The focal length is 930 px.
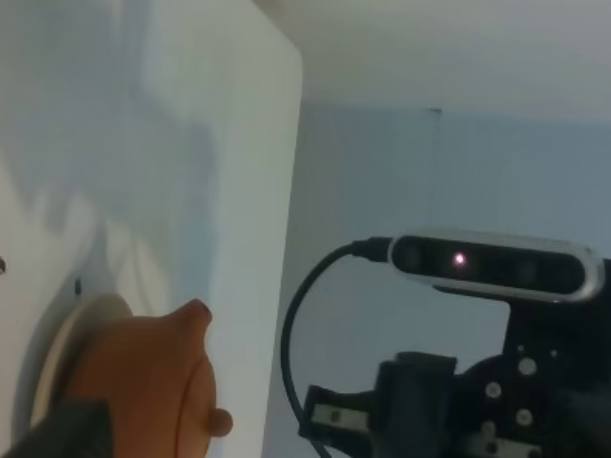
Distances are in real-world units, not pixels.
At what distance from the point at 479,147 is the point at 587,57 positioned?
159 millimetres

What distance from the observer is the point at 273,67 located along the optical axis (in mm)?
456

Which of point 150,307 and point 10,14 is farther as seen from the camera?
point 150,307

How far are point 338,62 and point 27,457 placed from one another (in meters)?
0.500

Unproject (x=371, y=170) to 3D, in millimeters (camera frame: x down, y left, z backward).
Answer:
(-44, -49, -694)

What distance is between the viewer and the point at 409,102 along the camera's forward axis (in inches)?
25.69

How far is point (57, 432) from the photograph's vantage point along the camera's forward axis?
10.7cm

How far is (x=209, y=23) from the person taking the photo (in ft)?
1.234

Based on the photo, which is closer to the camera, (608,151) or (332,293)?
(608,151)

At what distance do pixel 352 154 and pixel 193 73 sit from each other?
1.107ft

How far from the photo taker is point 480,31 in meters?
0.504

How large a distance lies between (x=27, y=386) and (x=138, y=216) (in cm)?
7.7

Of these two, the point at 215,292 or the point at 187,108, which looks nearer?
the point at 187,108

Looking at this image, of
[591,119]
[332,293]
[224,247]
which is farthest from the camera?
[332,293]

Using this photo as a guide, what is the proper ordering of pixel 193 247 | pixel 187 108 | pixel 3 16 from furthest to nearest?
pixel 193 247, pixel 187 108, pixel 3 16

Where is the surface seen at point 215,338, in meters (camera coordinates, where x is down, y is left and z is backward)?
(0.053, 0.043, -0.453)

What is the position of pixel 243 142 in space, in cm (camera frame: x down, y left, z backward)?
(-4.0, 2.9, -43.5)

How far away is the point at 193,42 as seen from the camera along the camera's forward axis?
36.5 cm

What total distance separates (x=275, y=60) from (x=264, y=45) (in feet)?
0.062

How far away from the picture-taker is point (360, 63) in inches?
22.89

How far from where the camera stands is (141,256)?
0.355m

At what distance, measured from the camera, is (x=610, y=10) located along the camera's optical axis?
455 mm

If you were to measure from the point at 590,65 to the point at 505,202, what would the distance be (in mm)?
156
